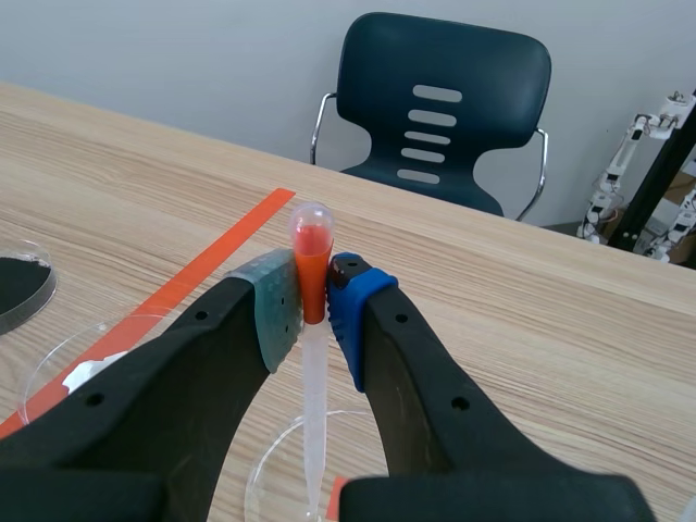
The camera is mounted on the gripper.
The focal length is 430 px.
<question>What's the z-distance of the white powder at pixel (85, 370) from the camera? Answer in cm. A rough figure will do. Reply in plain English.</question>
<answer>It's about 21 cm away.</answer>
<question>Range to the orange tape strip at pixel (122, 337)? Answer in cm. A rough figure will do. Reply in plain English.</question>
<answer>The orange tape strip at pixel (122, 337) sits about 25 cm away.</answer>
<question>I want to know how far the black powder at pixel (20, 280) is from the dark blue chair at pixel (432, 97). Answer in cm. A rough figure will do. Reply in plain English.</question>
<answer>Just about 87 cm.</answer>
